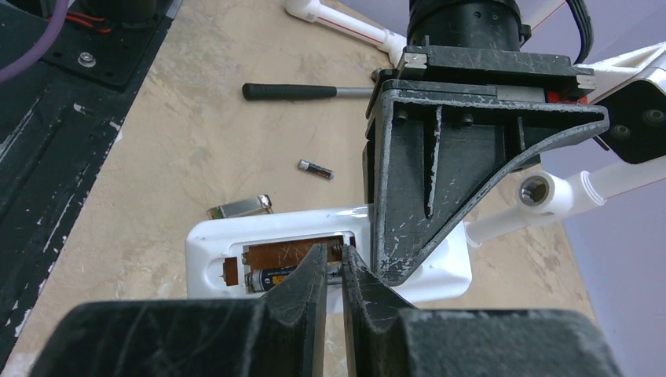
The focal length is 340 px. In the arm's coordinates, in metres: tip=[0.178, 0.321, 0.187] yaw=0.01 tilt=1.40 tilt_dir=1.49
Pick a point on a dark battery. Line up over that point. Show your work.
Dark battery: at (262, 279)
Spot straight below the gripper: (236, 324)
Gap right in the picture ≈ -0.024 m, ignoring height (the point only appears right of the landing spot because of the viewpoint)
Gap up in the picture ≈ -0.009 m, ignoring height (the point only appears above the landing spot because of the viewpoint)
Picture right, in the arm's axes = (cos(yaw), sin(yaw)) = (cos(0.01), sin(0.01)) = (1.000, 0.010)
Picture up, in the arm's axes = (-sin(yaw), cos(yaw)) = (-0.010, 1.000)
Move = gap right * picture right + gap up * picture up = -0.024 * (1.000, 0.010) + (-0.009) * (-0.010, 1.000) = (-0.024, -0.009) m
Target = tip + move = (0.178, 0.321) + (-0.024, -0.009) = (0.154, 0.312) m
Distance to move = sqrt((-0.024)^2 + (-0.009)^2) = 0.026 m
Lined up already (within 0.02 m)? 0.026 >= 0.02, so no
